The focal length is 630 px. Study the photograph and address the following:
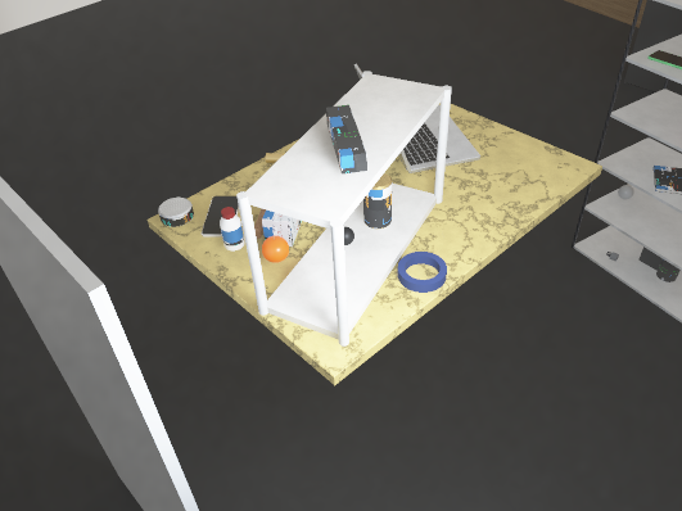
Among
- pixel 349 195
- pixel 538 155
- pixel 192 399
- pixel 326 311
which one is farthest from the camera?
pixel 192 399

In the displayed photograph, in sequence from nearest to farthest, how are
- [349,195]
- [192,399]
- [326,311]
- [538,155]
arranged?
[349,195] → [326,311] → [538,155] → [192,399]

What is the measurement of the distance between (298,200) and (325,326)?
0.295 metres

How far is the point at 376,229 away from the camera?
1.496 m

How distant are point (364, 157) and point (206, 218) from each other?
57.5cm

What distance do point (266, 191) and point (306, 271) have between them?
0.309m

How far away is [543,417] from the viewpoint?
2.119m

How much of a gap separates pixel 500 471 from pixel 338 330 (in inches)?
41.09

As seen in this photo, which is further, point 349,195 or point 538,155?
point 538,155

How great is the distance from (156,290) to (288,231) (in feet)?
4.515

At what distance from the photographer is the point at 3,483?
6.588 feet

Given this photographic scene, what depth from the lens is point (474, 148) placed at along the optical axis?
1.743 m

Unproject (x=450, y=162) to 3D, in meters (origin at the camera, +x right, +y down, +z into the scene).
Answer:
(0.291, -0.249, 1.699)

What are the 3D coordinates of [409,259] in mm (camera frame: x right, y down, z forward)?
(151, 10, 1404)

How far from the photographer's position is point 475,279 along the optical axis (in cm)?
261.8

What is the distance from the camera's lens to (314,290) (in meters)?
1.352

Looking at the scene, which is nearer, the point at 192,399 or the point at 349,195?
the point at 349,195

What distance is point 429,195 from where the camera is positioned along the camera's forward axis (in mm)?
1583

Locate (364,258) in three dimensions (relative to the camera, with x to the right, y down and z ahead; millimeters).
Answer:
(52, 7, 1421)

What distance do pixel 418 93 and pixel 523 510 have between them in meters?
1.280

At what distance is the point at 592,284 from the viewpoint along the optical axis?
2568mm

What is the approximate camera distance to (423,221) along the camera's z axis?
1530 mm
